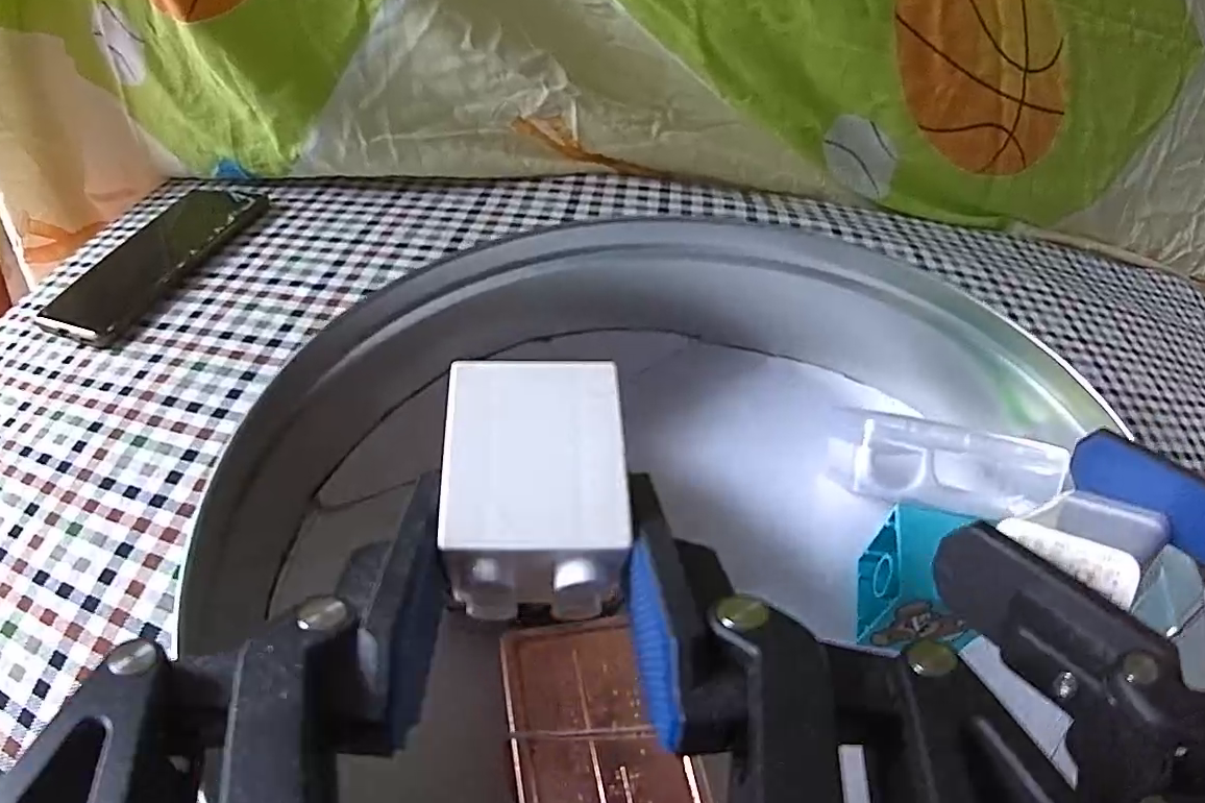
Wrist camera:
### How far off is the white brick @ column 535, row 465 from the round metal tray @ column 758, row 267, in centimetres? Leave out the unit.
16.3

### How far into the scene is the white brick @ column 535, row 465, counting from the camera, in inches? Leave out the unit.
4.2

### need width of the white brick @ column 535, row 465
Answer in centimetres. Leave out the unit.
3.2

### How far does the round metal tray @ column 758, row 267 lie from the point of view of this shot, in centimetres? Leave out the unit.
23.6

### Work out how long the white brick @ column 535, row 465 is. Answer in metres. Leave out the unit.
0.045

